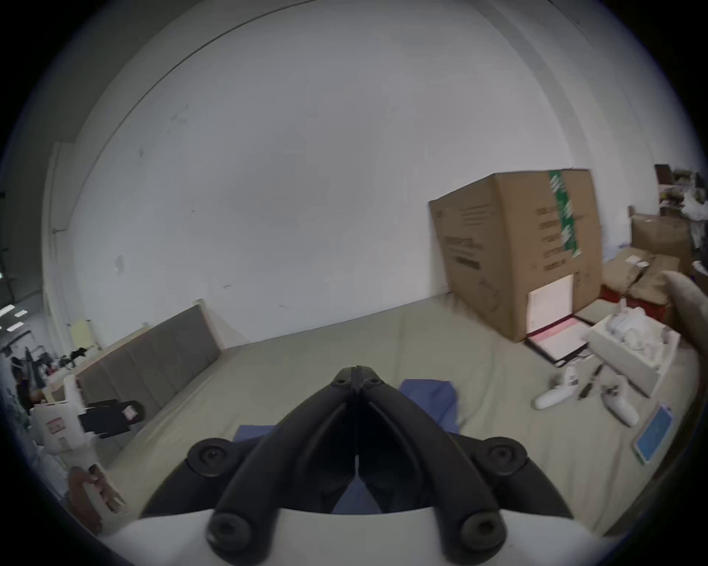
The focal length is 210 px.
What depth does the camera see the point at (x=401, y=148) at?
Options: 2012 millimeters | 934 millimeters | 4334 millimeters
934 millimeters
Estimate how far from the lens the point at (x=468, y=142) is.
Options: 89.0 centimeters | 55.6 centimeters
89.0 centimeters
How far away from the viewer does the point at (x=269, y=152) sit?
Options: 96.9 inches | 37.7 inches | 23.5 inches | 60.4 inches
37.7 inches
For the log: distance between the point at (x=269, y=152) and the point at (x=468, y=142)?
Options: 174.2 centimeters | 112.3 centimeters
112.3 centimeters
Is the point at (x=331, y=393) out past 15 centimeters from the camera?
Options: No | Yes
No
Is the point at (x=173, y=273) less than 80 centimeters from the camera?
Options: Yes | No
No
